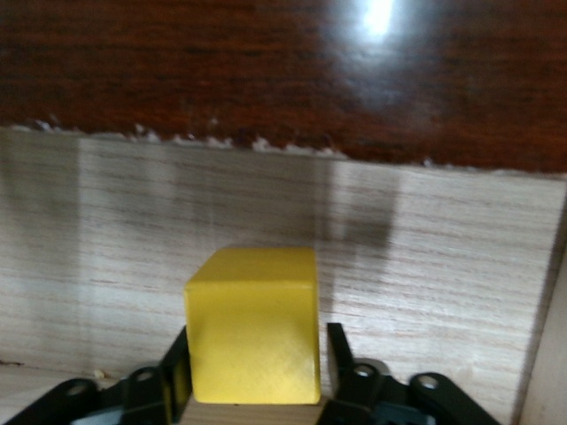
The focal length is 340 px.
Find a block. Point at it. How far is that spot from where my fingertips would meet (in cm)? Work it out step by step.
Where the fingertips would meet: pixel (263, 338), depth ≈ 16.4 cm
Block: pixel (251, 300), depth ≈ 12.6 cm
Forward = object depth − fingertip depth = 12.6 − 16.4 = -3.8 cm
Right of the fingertips ≈ -0.2 cm
Down from the fingertips ≈ -2.8 cm
Straight-line distance = √(forward² + right² + down²) = √((-3.8)² + (-0.2)² + (-2.8)²) = 4.7 cm
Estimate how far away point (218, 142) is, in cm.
7.8
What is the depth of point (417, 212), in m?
0.164
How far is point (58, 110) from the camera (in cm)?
7.8
